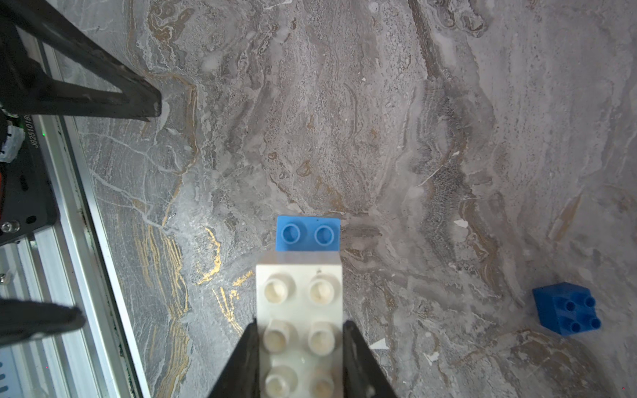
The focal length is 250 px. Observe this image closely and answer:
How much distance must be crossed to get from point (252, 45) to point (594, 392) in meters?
0.44

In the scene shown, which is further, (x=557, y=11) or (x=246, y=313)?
(x=557, y=11)

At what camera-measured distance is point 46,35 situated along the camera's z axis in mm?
96

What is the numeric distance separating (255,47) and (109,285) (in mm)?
265

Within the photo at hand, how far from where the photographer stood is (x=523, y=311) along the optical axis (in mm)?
241

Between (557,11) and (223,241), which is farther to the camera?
(557,11)

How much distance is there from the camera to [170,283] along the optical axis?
0.23 meters

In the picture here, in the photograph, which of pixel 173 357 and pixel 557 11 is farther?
pixel 557 11

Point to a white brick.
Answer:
(299,280)

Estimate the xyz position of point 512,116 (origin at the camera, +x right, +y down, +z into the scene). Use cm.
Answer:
(18.5, -7.4, 24.9)

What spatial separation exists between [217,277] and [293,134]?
0.15 m

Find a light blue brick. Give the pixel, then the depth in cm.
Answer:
(307, 232), 10.9 cm

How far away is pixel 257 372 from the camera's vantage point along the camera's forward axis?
82 mm

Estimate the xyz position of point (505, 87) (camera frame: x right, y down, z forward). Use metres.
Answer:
(0.180, -0.101, 0.250)

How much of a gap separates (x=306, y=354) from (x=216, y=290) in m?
0.18

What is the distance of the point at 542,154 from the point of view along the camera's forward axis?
24.8cm

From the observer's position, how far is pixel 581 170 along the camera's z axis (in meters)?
0.25

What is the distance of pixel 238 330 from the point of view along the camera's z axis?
0.23 metres

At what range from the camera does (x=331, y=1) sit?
0.25 metres
